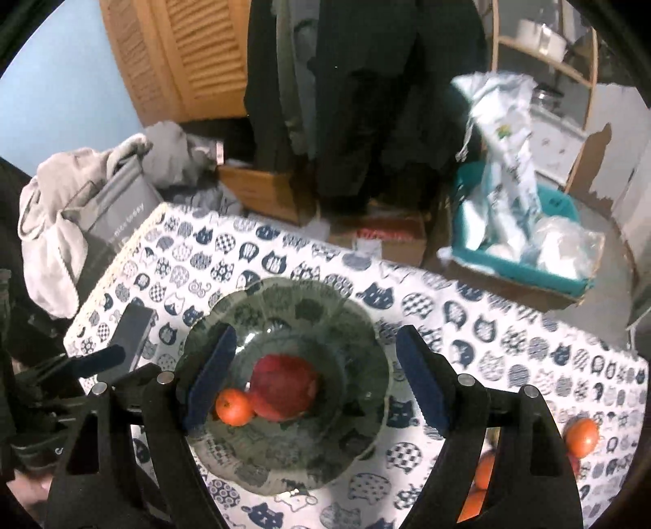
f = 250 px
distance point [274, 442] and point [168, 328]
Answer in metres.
About 0.235 metres.
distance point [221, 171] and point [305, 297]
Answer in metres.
About 0.719 metres.
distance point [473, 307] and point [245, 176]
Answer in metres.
About 0.775 metres.
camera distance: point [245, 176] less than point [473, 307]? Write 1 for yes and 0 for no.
0
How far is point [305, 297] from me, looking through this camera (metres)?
About 0.330 metres.
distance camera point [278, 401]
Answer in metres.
About 0.205 metres.
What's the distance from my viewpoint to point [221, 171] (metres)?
About 0.839 metres.
